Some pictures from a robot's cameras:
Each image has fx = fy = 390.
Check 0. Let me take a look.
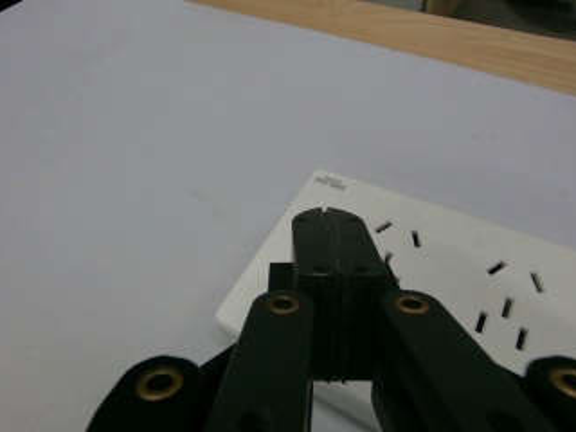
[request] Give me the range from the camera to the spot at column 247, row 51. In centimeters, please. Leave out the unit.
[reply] 30.4
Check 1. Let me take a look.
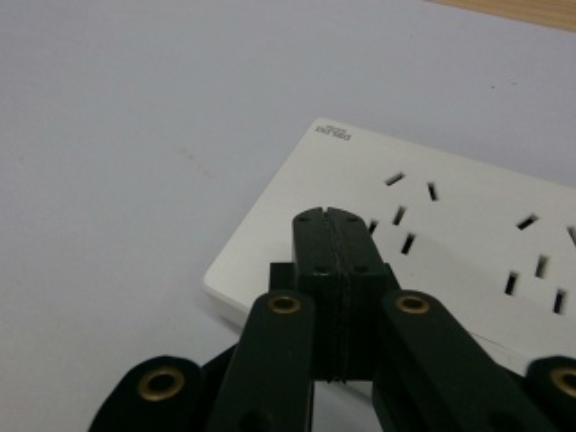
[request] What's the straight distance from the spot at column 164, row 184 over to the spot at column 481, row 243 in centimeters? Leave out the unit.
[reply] 13.7
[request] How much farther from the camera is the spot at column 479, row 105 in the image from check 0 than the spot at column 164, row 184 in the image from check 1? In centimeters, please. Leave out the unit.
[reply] 4.7
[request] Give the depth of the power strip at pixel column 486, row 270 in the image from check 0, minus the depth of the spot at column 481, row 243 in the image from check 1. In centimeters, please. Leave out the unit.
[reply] 2.2
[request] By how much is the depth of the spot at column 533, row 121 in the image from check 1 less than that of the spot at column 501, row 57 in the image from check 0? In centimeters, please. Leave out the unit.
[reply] 11.6
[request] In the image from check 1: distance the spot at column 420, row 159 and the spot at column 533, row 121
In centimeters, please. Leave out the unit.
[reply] 7.7
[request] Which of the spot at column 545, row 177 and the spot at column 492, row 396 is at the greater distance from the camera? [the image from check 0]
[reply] spot at column 545, row 177
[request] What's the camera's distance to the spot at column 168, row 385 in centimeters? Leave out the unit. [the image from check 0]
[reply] 5.8
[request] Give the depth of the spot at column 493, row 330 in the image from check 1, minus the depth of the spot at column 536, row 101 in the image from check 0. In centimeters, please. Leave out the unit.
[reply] -12.3
